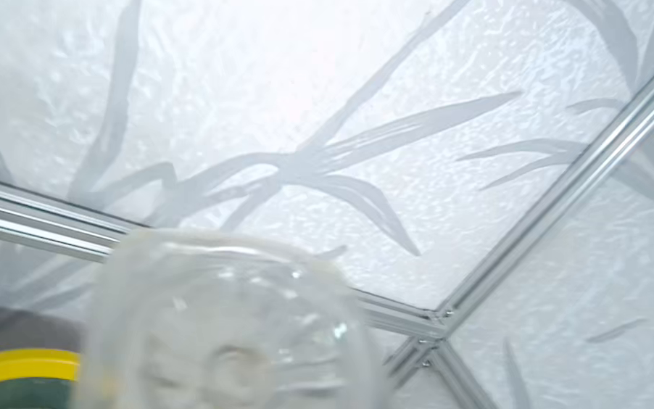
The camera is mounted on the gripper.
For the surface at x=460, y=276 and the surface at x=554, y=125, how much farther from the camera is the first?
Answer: Around 11.8 cm.
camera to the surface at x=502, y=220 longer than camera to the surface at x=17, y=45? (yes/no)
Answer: Yes.
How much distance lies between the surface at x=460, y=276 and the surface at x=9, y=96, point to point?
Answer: Around 65.6 cm.
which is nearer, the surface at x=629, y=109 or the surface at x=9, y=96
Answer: The surface at x=9, y=96.
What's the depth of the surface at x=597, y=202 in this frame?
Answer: Around 74.4 cm.
